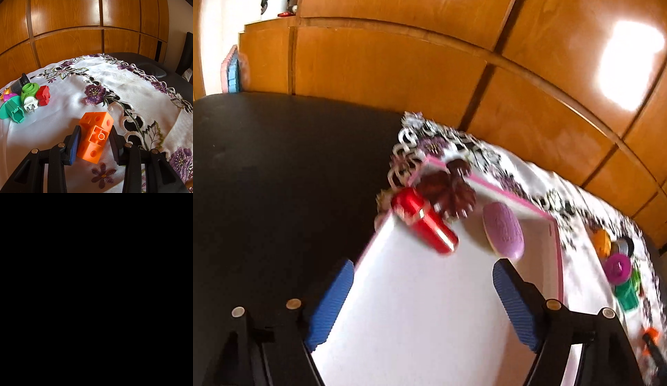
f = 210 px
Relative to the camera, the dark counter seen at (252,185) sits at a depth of 18.3 centimetres.
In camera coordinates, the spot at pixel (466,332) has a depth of 14.9 centimetres.
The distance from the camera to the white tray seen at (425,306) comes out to 15.6 centimetres.
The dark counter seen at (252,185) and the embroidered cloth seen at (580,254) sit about 45.5 centimetres from each other.
